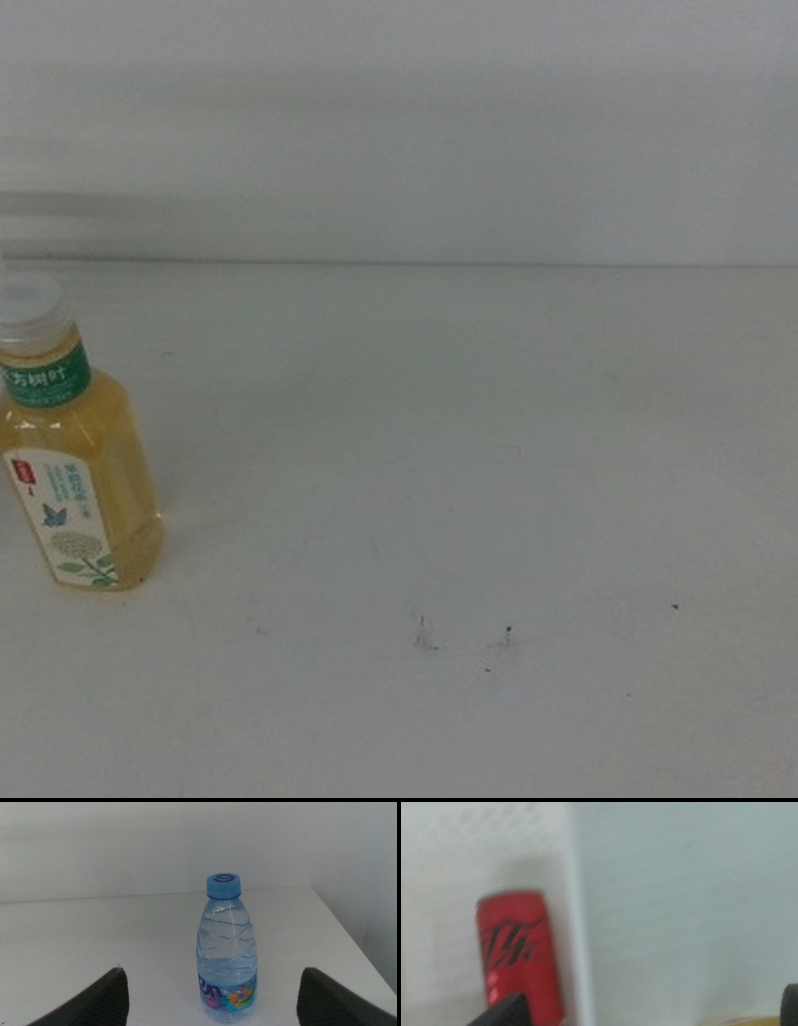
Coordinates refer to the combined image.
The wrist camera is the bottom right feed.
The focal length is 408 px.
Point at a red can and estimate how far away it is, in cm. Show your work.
Pixel: (520, 976)
Opposite edges: (486, 991), (558, 980)
Size in the image = √((558 − 486)² + (991 − 980)²) = 73 px
True size ≈ 4.8 cm
Distance = focal length × true size ÷ size in the image = 408 × 4.8 ÷ 73 = 26.8 cm
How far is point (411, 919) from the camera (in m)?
0.34
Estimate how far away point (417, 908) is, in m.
0.34
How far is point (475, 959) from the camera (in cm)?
33.1
